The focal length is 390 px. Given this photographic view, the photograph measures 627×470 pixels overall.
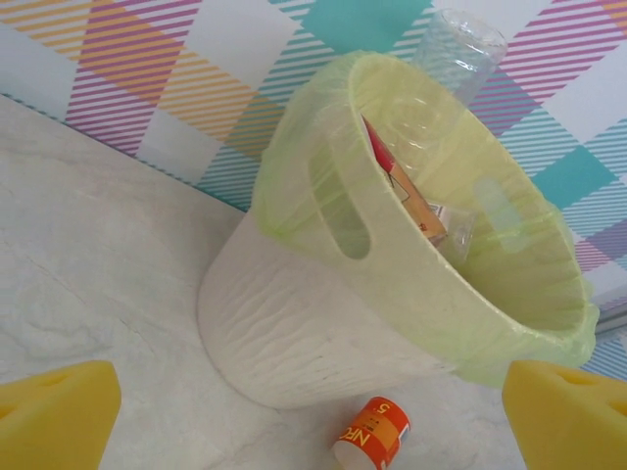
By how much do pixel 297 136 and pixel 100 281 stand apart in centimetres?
26.9

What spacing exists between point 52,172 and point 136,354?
0.221m

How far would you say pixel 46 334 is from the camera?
338 millimetres

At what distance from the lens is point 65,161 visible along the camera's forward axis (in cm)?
43.3

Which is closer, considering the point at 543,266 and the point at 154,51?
the point at 543,266

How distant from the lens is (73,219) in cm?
40.5

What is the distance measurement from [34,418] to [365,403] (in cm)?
49.0

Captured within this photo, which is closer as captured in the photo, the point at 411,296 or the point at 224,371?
the point at 411,296

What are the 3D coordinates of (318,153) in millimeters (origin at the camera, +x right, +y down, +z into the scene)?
(7, -51, 238)

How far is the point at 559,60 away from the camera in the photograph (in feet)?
1.262

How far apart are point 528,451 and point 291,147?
8.23 inches

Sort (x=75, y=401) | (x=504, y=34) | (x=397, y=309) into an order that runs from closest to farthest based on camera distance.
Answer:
(x=75, y=401), (x=397, y=309), (x=504, y=34)

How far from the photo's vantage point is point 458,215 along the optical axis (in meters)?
0.349

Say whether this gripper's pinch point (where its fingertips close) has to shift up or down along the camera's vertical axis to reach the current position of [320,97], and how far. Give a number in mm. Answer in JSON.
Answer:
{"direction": "up", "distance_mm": 125}

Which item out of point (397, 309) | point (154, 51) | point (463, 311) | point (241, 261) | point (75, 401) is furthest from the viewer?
point (154, 51)

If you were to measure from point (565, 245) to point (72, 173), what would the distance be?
51.4 cm

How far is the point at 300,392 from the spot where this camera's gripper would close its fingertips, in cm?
29.3

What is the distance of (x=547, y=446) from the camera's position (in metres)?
0.078

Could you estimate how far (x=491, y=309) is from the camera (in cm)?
20.7

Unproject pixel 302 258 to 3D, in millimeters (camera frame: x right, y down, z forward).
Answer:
(-4, 16, 268)

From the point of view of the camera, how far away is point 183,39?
1.279 feet

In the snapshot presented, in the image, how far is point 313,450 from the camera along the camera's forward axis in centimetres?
42.6

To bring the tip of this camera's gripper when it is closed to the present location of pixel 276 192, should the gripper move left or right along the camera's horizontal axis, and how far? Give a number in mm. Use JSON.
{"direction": "left", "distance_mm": 22}

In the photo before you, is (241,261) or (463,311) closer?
(463,311)

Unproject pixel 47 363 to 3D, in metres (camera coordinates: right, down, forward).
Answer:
(-0.224, 0.110, 0.327)

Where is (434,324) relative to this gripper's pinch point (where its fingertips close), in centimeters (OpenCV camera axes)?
(7.5, 1.8, 13.7)

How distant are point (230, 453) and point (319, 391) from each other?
115 millimetres
